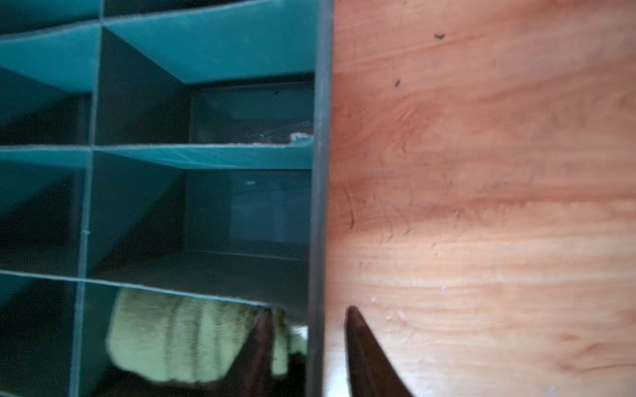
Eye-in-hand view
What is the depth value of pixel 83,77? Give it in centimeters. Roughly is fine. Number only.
16
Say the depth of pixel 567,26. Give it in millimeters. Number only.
131
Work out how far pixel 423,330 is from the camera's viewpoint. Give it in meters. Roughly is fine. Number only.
0.14
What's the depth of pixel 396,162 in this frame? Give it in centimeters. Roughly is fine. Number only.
15
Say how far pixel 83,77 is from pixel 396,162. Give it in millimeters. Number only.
225
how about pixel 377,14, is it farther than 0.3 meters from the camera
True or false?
False
